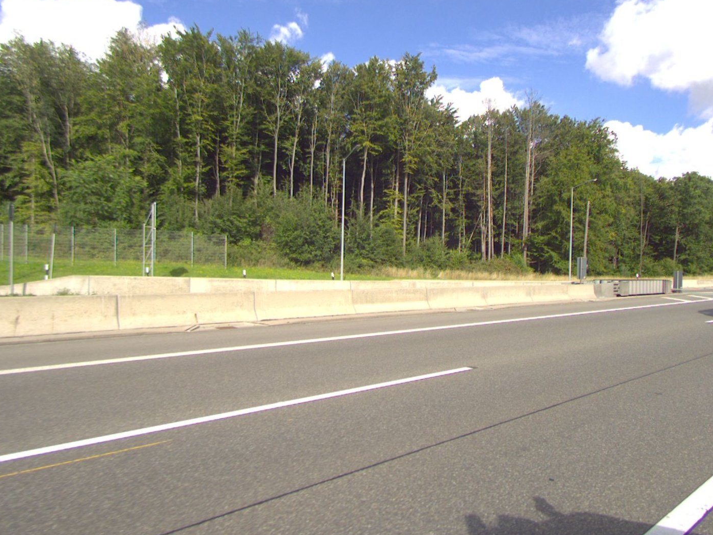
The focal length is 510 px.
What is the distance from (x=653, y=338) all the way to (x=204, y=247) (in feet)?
118

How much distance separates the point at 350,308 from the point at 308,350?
670 cm

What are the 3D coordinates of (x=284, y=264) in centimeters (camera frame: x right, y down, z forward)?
(-609, -26, 4272)

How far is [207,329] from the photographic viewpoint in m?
11.9

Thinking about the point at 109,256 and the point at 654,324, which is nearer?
the point at 654,324

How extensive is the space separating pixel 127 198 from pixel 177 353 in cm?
3796

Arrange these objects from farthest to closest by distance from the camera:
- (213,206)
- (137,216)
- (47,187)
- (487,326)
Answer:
(47,187) > (213,206) > (137,216) > (487,326)

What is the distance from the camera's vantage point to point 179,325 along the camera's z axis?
12083 millimetres

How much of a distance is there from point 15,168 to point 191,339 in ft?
261

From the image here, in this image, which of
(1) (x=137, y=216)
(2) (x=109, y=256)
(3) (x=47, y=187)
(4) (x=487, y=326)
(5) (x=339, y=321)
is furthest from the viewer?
(3) (x=47, y=187)

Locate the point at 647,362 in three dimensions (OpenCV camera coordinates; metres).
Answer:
(4.69, 1.47, 8.17)

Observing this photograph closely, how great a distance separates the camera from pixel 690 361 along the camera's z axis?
329 inches

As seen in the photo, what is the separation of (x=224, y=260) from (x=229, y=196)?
407 inches

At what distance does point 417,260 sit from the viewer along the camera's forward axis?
49.8 meters

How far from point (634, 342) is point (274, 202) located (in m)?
38.6

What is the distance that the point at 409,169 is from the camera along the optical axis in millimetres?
68727

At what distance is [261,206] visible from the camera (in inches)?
1882

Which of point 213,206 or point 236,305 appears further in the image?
point 213,206

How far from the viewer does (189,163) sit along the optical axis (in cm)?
6374

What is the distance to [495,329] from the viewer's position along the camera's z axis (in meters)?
12.5

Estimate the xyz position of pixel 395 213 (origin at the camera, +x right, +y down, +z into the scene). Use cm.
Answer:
(583, -780, 7532)

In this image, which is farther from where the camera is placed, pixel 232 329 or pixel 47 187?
pixel 47 187

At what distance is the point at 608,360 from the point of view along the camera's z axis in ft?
27.5
